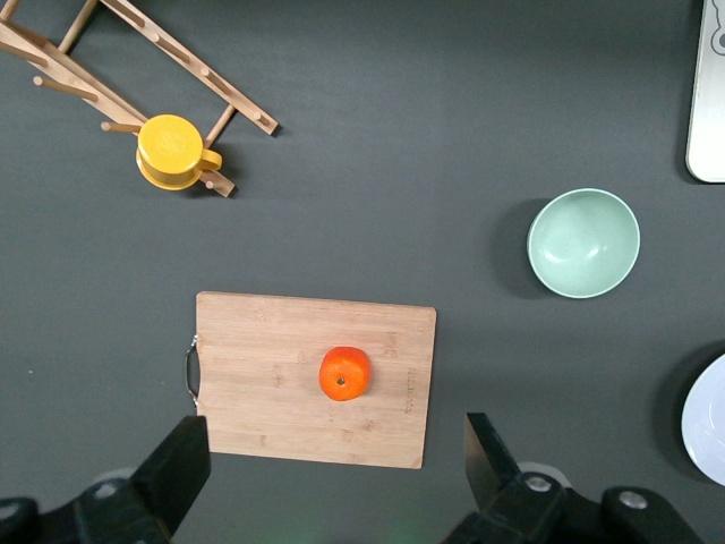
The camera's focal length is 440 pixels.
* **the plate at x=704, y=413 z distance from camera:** 597mm.
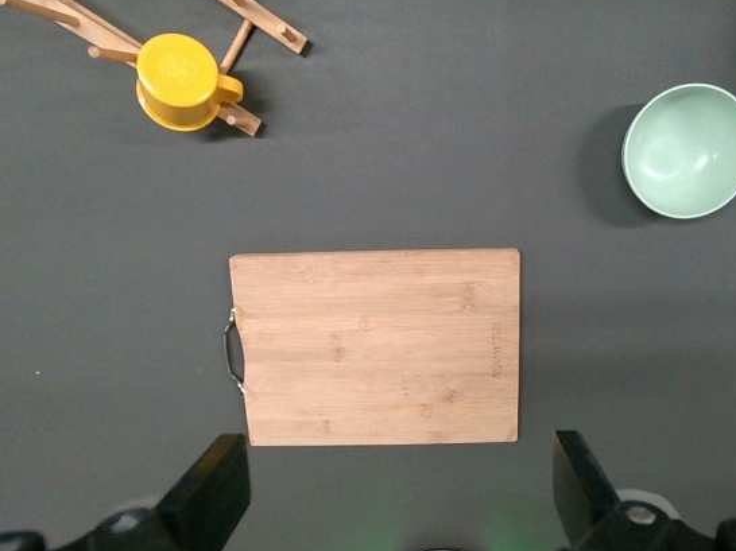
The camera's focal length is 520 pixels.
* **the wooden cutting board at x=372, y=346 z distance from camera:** 617mm.
